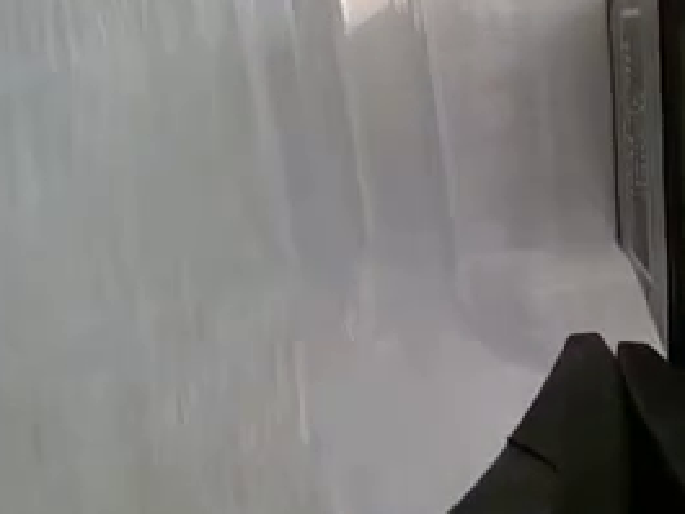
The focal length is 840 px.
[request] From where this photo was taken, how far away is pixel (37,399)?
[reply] 21.7 cm.
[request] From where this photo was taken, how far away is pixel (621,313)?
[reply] 17.9 cm.
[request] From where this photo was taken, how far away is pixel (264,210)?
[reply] 19.1 cm.
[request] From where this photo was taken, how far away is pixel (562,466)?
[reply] 6.8 cm.
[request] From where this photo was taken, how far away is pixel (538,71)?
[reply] 16.9 cm.
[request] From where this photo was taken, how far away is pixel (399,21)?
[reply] 17.3 cm.
